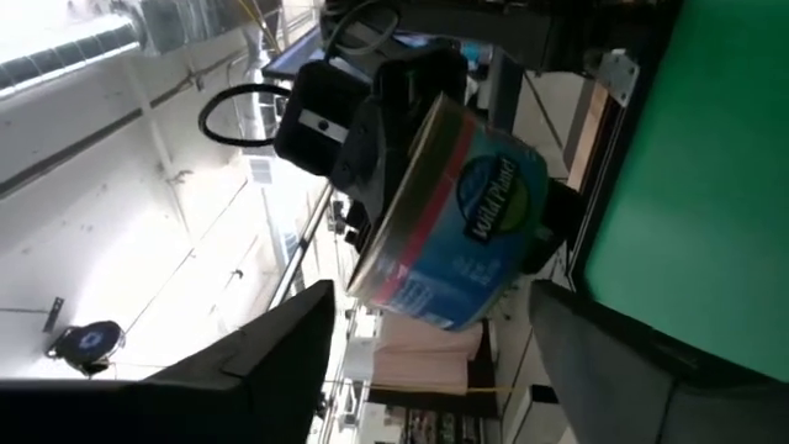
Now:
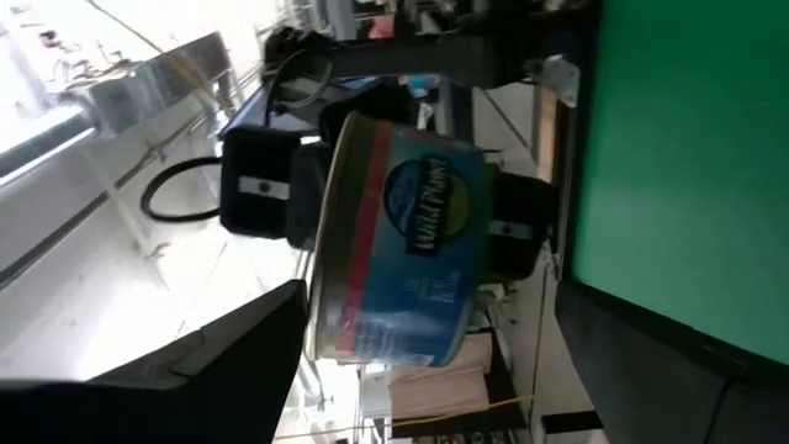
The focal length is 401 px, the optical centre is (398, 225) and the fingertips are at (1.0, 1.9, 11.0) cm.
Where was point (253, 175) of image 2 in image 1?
[315, 112]
